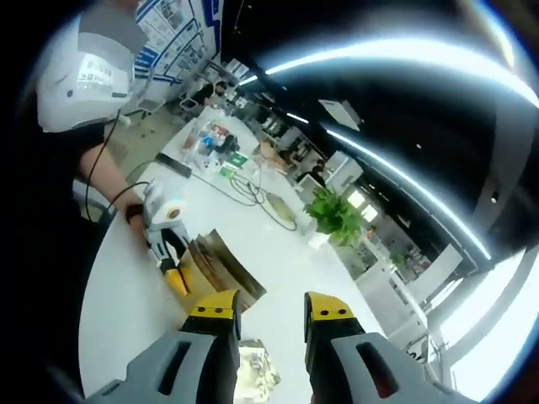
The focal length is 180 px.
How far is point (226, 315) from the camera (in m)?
0.077
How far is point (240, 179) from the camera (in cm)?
98.9
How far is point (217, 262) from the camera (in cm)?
22.1
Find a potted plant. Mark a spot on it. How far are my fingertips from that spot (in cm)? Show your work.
Where the fingertips would meet: pixel (292, 280), depth ≈ 12.8 cm
Potted plant: pixel (338, 218), depth ≈ 84.0 cm
Forward = object depth - fingertip depth = 84.0 - 12.8 = 71.2 cm
Right of the fingertips ≈ 28.2 cm
Down from the fingertips ≈ -0.4 cm
Distance = √(forward² + right² + down²) = √(71.2² + 28.2² + (-0.4)²) = 76.6 cm
